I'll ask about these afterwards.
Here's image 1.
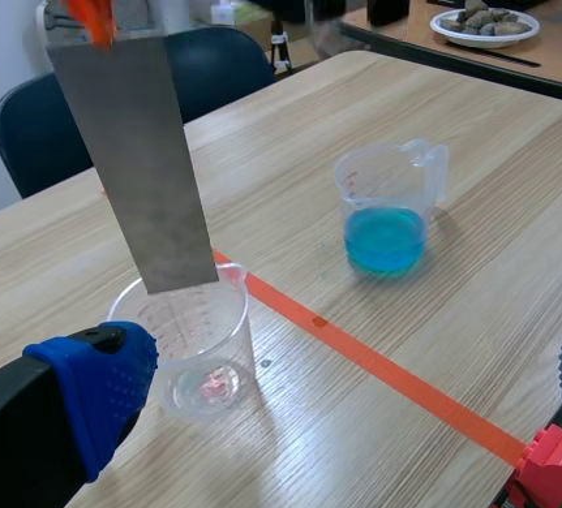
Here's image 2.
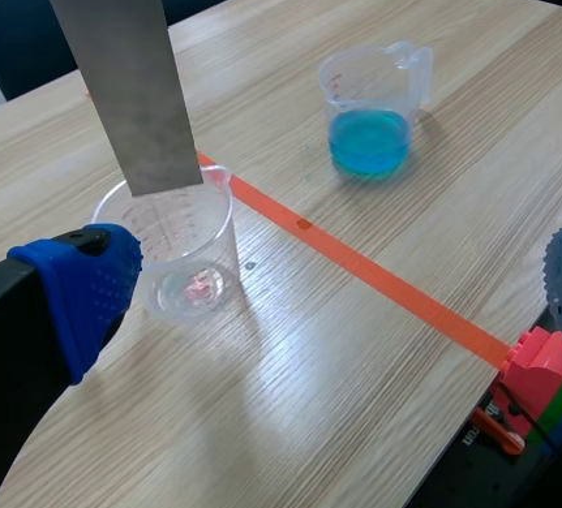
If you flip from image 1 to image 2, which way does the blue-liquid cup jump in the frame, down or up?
Up.

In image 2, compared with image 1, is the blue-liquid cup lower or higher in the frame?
Higher.

